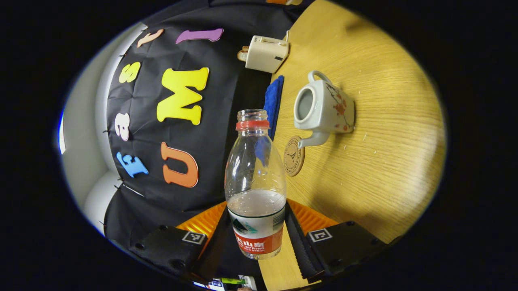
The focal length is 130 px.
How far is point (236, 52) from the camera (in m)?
0.472
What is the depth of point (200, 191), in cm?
68.7
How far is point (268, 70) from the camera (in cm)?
44.3
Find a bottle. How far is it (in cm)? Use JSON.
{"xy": [254, 171], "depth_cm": 9.2}
